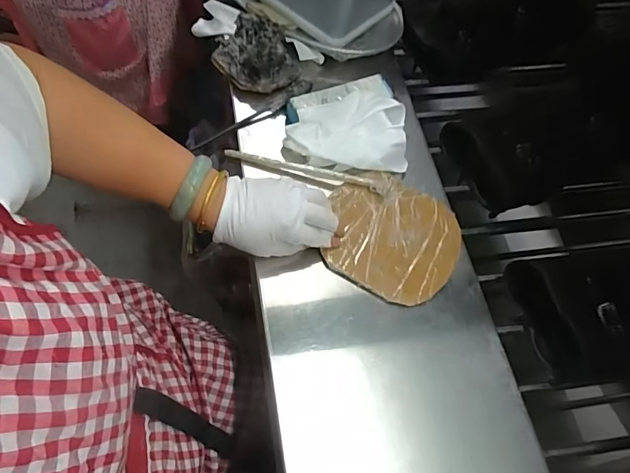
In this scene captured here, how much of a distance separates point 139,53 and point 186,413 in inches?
33.88

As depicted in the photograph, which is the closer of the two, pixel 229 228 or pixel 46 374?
pixel 46 374

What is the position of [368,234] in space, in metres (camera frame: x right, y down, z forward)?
(0.057, 0.000, 0.484)

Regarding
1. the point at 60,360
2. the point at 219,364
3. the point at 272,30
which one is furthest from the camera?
the point at 272,30

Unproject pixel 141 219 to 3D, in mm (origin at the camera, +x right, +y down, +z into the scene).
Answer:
(-543, -50, 1255)

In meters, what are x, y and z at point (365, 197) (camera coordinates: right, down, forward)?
(0.055, -0.043, 0.505)

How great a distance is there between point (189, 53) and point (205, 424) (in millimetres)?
944

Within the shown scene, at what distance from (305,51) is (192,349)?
1.395ft

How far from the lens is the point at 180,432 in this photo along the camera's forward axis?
15.41 inches

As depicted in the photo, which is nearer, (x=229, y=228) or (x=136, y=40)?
(x=229, y=228)

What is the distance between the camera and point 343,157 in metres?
0.509

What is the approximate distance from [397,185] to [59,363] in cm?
41.1

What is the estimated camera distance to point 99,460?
227 mm

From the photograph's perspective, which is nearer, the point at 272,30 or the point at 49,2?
the point at 272,30

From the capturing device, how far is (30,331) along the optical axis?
179 mm

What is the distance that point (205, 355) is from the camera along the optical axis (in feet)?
1.539

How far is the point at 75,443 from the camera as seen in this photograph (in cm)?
20.6

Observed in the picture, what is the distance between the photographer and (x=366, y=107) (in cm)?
54.6

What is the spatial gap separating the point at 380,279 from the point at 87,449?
1.054ft

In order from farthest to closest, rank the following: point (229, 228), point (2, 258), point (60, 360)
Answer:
1. point (229, 228)
2. point (60, 360)
3. point (2, 258)

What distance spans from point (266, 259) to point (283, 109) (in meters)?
0.222

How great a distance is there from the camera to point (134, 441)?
338mm

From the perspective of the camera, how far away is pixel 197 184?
388 millimetres
